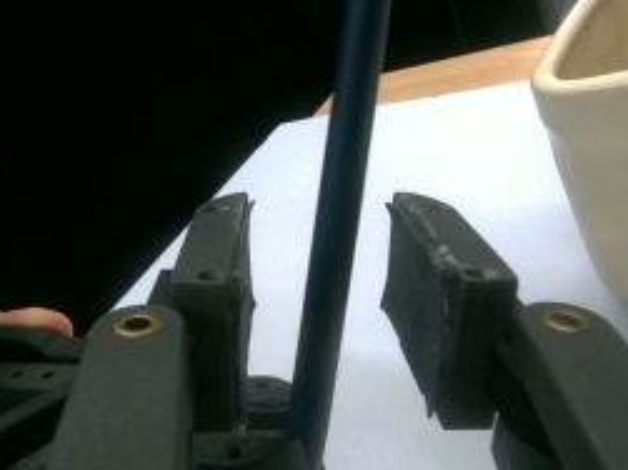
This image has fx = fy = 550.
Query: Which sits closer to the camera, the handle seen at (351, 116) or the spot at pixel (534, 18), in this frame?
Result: handle seen at (351, 116)
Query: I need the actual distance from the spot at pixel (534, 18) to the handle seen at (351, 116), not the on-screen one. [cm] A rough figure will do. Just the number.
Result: 157
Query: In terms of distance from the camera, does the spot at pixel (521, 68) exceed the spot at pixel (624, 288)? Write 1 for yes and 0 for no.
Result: 1
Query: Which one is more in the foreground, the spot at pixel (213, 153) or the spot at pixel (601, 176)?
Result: spot at pixel (601, 176)
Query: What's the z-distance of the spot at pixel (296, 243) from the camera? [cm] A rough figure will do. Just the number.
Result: 40
